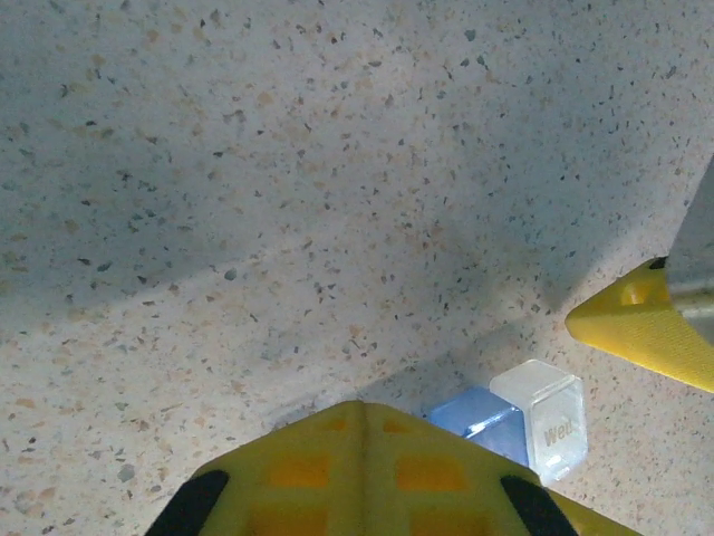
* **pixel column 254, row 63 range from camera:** 118 mm
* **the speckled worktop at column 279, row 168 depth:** 125 mm
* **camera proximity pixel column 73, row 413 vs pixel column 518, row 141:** Pixel column 73, row 413
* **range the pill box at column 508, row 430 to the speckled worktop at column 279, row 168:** 116 mm
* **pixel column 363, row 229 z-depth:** 139 mm
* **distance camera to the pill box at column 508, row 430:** 150 mm
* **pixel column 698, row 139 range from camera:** 202 mm
